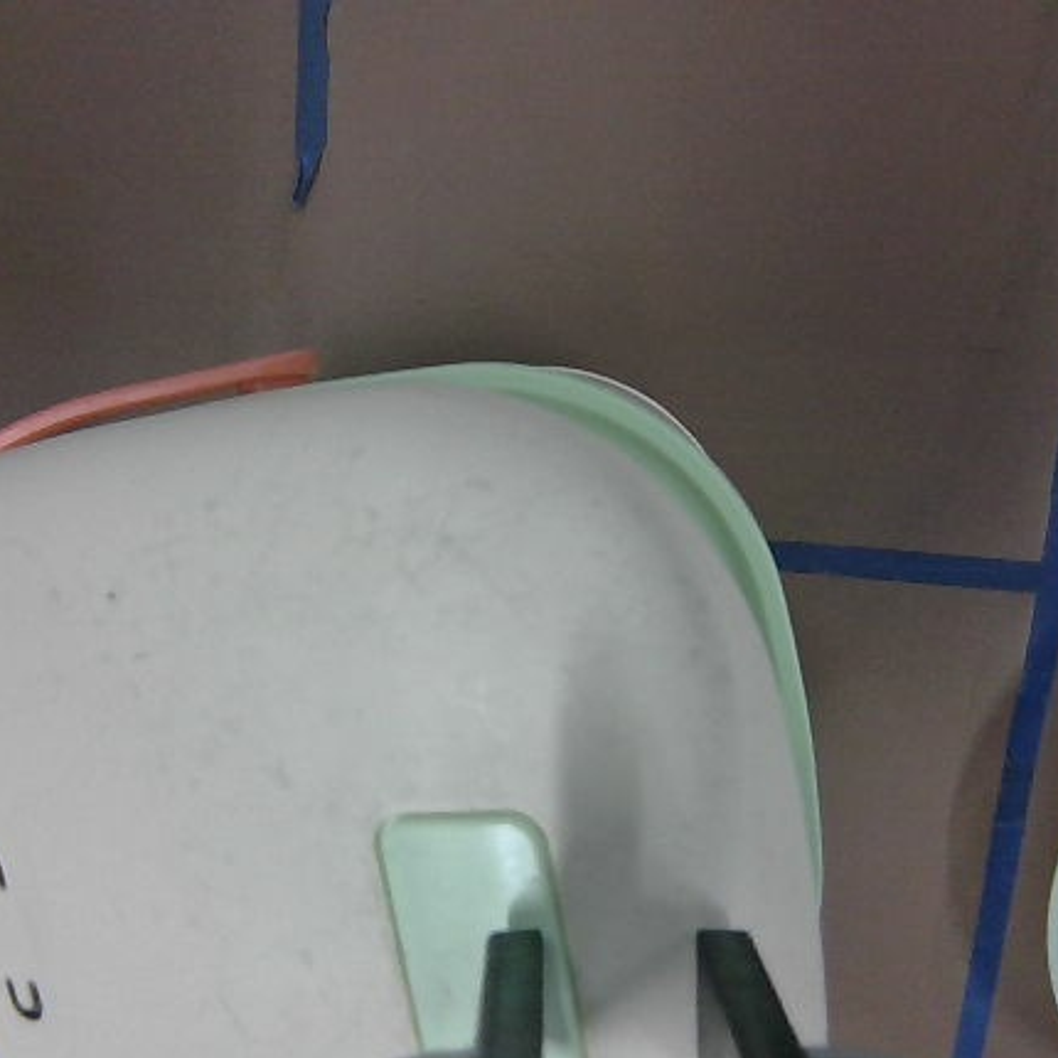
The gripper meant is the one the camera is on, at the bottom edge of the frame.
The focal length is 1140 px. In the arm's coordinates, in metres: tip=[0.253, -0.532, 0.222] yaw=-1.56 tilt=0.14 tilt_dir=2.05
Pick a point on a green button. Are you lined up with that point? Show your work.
Green button: pixel (453, 911)
Where the gripper would land: (625, 963)
Error right in the image ~ -0.027 m
Error up in the image ~ 0.004 m
Image right, in the arm's axes = (cos(yaw), sin(yaw)) = (cos(-1.56), sin(-1.56)) = (0.011, -1.000)
Image up, in the arm's axes = (-sin(yaw), cos(yaw)) = (1.000, 0.011)
Move = error right * image right + error up * image up = -0.027 * (0.011, -1.000) + 0.004 * (1.000, 0.011) = (0.004, 0.027) m
New position = tip + move = (0.253, -0.532) + (0.004, 0.027) = (0.257, -0.505) m
Distance to move = sqrt(0.004**2 + 0.027**2) = 0.027 m
Lined up (within 0.02 m)? 0.027 >= 0.02, so no
